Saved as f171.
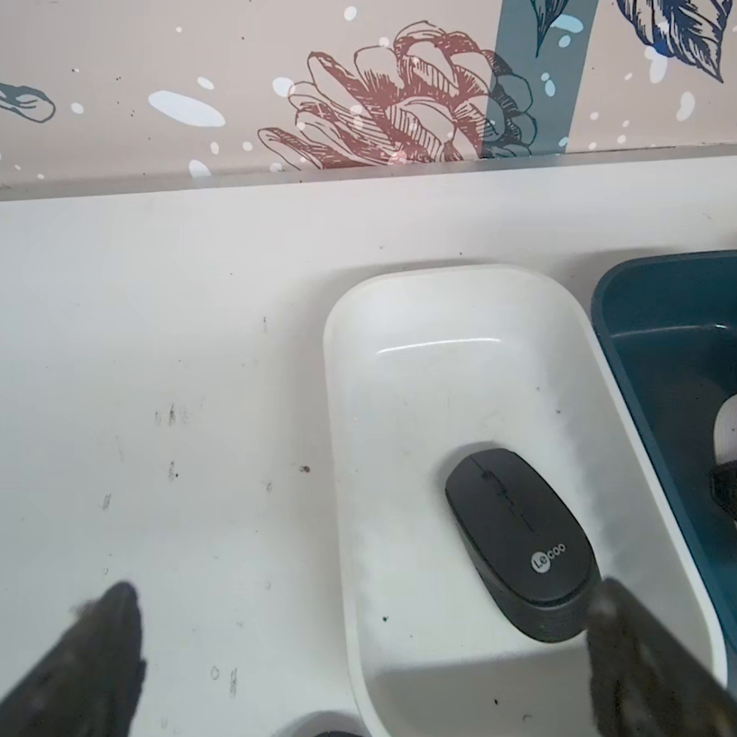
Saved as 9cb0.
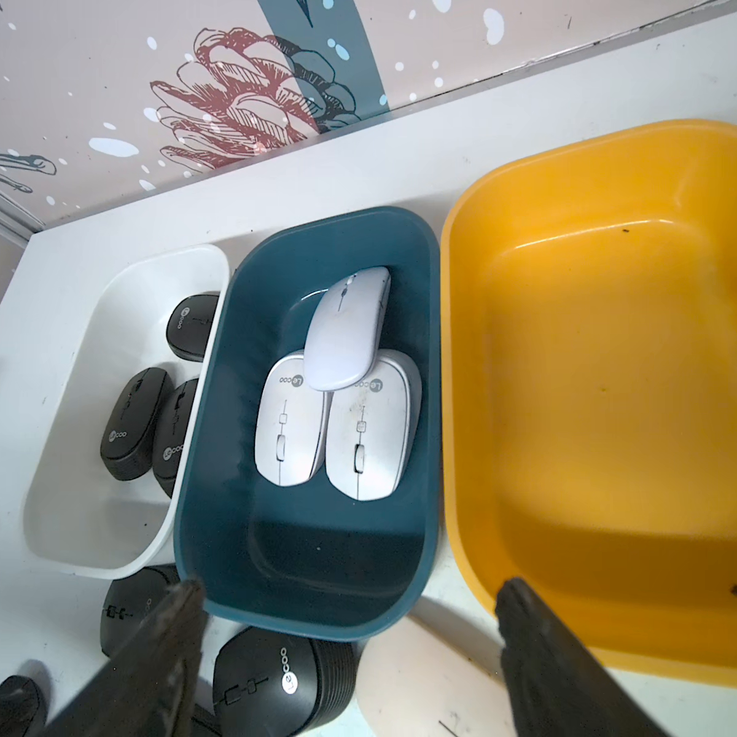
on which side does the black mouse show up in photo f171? right
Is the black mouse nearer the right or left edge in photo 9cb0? left
